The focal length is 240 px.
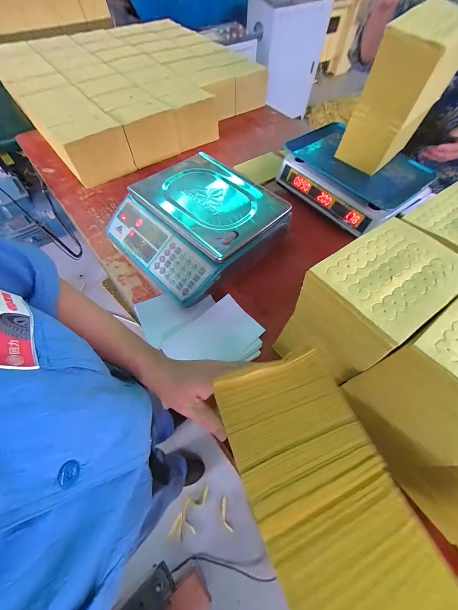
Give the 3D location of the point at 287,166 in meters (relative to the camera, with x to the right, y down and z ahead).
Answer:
(0.160, -0.383, 0.663)

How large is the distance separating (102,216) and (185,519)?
1207 millimetres

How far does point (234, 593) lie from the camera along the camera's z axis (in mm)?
891

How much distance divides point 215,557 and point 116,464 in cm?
114.5

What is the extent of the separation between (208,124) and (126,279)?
23.95 inches

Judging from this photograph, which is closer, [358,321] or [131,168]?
[358,321]

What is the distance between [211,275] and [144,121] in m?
0.532

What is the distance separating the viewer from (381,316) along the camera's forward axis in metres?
0.245

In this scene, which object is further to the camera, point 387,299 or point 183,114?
point 183,114

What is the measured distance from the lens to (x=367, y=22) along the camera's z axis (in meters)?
0.678

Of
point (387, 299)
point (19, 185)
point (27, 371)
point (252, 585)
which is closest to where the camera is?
point (27, 371)

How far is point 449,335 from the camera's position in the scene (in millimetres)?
237

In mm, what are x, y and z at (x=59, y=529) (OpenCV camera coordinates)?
(-111, 148, 158)

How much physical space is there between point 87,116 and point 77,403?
0.820 m

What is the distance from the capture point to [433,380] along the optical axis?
234 mm

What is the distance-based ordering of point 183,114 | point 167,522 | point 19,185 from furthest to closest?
point 19,185 > point 167,522 > point 183,114

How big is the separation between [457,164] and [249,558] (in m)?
1.565

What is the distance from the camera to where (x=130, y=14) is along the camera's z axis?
146.0 centimetres

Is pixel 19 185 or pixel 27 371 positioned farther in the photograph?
pixel 19 185

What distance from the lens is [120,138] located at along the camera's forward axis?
63.8cm

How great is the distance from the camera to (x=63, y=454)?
17.2 cm

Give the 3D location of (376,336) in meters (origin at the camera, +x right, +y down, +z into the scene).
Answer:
(0.152, 0.032, 0.247)

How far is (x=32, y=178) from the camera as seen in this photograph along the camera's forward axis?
4.070 feet
